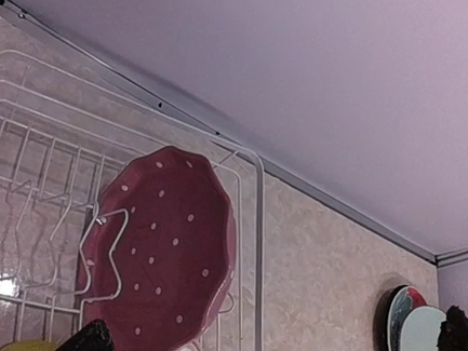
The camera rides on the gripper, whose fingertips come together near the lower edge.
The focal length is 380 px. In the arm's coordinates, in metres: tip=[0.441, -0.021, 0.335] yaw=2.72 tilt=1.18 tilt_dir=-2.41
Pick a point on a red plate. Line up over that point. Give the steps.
Red plate: at (175, 252)
Spot straight below the gripper: (41, 337)
Error right in the picture ≈ 0.076 m
Error up in the picture ≈ 0.085 m
Picture right, in the arm's axes = (cos(yaw), sin(yaw)) = (cos(2.72), sin(2.72)) = (-0.912, 0.409)
Picture up, in the arm's axes = (-sin(yaw), cos(yaw)) = (-0.409, -0.912)
Move = error right × picture right + error up × picture up = 0.076 × (-0.912, 0.409) + 0.085 × (-0.409, -0.912) = (-0.104, -0.046) m
New position = tip + move = (0.441, -0.021) + (-0.104, -0.046) = (0.337, -0.067) m
Length of the move = √((-0.104)² + (-0.046)²) = 0.114 m
Already lined up (within 0.02 m)? 0.114 ≥ 0.02, so no
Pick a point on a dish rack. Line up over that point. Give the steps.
Dish rack: at (45, 138)
Spot straight below the gripper: (41, 337)
Error right in the picture ≈ -0.040 m
Error up in the picture ≈ 0.209 m
Picture right, in the arm's axes = (cos(yaw), sin(yaw)) = (cos(2.72), sin(2.72)) = (-0.912, 0.409)
Picture up, in the arm's axes = (-sin(yaw), cos(yaw)) = (-0.409, -0.912)
Move = error right × picture right + error up × picture up = -0.040 × (-0.912, 0.409) + 0.209 × (-0.409, -0.912) = (-0.049, -0.207) m
New position = tip + move = (0.441, -0.021) + (-0.049, -0.207) = (0.392, -0.228) m
Length of the move = √((-0.049)² + (-0.207)²) = 0.213 m
Already lined up (within 0.02 m)? 0.213 ≥ 0.02, so no
